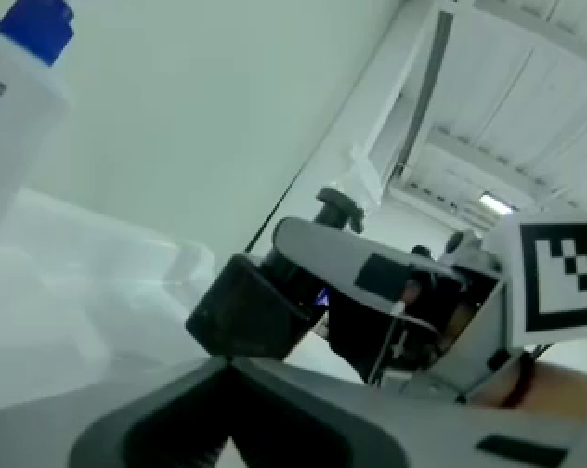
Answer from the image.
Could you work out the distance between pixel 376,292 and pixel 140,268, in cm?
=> 24.2 cm
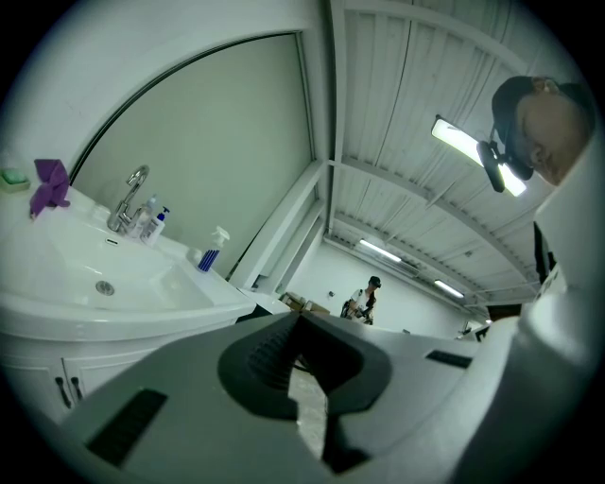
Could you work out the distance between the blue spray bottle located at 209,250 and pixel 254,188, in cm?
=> 81.3 cm
